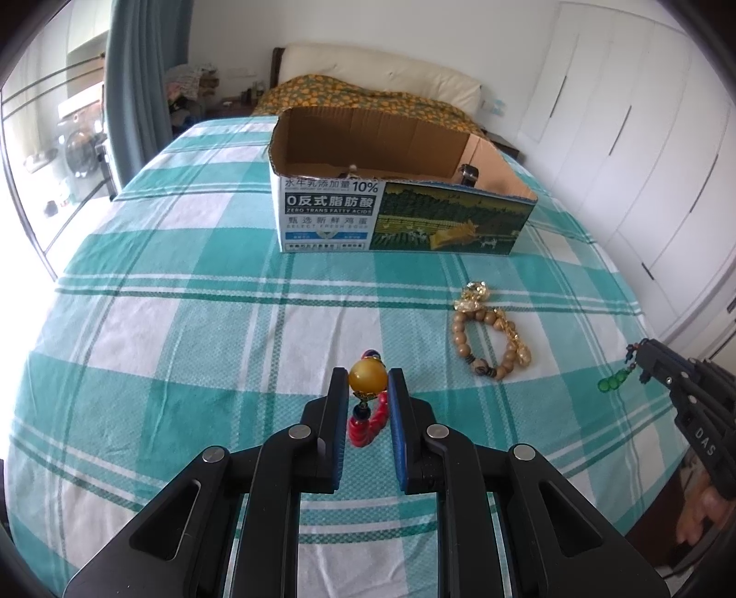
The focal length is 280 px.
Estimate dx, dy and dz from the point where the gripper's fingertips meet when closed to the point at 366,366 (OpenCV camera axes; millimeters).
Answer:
(1, -8, -9)

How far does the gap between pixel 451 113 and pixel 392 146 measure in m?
2.034

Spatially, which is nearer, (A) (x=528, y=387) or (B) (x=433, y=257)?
(A) (x=528, y=387)

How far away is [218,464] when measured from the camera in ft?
0.200

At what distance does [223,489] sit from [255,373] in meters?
0.131

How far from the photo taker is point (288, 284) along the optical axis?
0.236m

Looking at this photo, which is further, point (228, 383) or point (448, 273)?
point (448, 273)

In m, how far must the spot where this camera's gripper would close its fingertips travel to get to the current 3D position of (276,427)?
0.075

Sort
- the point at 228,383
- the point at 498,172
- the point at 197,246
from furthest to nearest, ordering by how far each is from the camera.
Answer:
the point at 498,172 > the point at 197,246 > the point at 228,383

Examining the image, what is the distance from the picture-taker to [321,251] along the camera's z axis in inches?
10.54

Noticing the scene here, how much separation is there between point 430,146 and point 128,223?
44.2 centimetres

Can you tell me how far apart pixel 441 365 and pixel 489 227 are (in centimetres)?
16.6

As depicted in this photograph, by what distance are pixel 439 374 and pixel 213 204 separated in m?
0.309

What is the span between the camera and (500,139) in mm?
2164

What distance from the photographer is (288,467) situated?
6.3 cm

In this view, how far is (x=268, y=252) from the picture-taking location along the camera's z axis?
25.6 centimetres

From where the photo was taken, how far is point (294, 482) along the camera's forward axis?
0.205ft

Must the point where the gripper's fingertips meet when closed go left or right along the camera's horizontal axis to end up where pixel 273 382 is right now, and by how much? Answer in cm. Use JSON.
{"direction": "left", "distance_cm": 6.1}

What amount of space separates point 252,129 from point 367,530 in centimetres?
66.2

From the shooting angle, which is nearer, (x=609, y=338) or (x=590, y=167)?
(x=609, y=338)

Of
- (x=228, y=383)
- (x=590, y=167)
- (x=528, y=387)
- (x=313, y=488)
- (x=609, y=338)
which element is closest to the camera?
(x=313, y=488)

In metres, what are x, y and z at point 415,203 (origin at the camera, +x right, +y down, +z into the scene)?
(0.045, -0.091, 0.241)

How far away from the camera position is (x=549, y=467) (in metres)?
0.056

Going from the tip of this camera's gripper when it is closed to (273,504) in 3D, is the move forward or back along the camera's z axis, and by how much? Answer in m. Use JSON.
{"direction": "back", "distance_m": 0.080}

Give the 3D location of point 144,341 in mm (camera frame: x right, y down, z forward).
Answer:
(-174, 29, 173)

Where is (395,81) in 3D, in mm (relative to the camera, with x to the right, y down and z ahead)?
(235, -1738, 1700)

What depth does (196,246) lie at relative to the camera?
245mm
